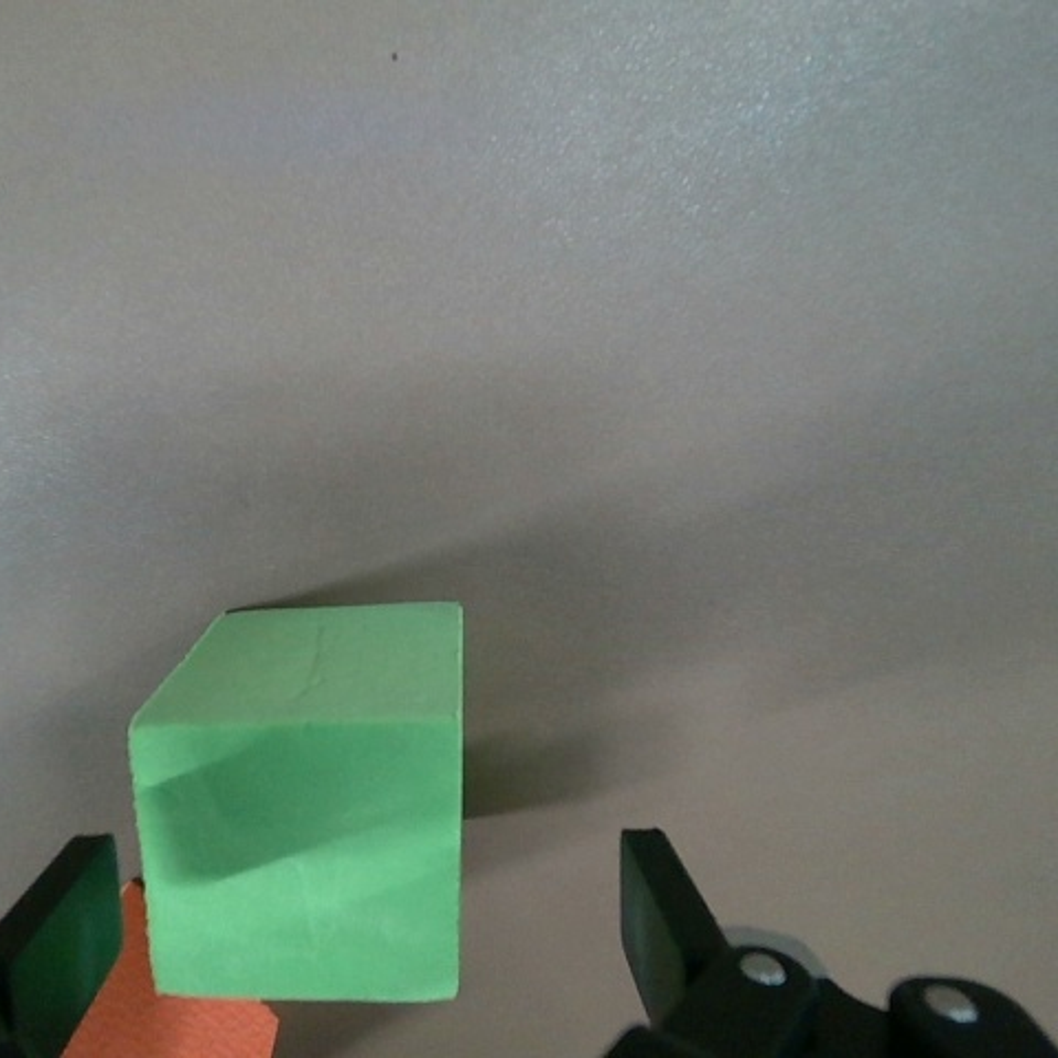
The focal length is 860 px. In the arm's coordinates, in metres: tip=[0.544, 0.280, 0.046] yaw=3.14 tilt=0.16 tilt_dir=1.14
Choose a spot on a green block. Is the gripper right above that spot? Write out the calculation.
Green block: pixel (300, 827)
Spot straight below the gripper: (372, 842)
Gap right in the picture ≈ -0.009 m
Gap up in the picture ≈ 0.016 m
Picture right, in the arm's axes = (cos(yaw), sin(yaw)) = (cos(3.14), sin(3.14)) = (-1.000, 0.002)
Picture up, in the arm's axes = (-sin(yaw), cos(yaw)) = (-0.002, -1.000)
Move = gap right · picture right + gap up · picture up = -0.009 · (-1.000, 0.002) + 0.016 · (-0.002, -1.000) = (0.009, -0.016) m
Goal = tip + move = (0.544, 0.280) + (0.009, -0.016) = (0.553, 0.264) m
Length of the move = √(0.009² + (-0.016)²) = 0.018 m
Lined up (within 0.02 m)? 0.018 < 0.02, so yes
